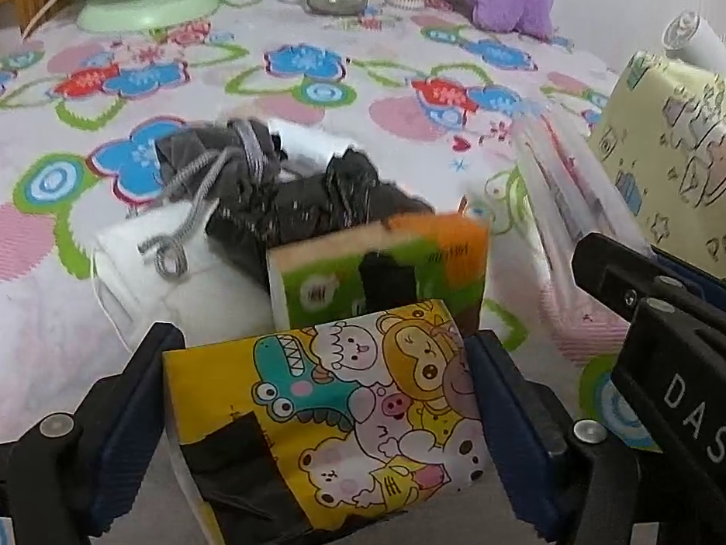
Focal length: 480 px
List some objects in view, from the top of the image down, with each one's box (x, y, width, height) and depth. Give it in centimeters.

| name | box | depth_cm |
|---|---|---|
| clear plastic package | [513, 106, 140, 256] | 16.5 |
| black plastic bag | [206, 148, 228, 140] | 17.1 |
| white cloth | [93, 201, 179, 151] | 16.3 |

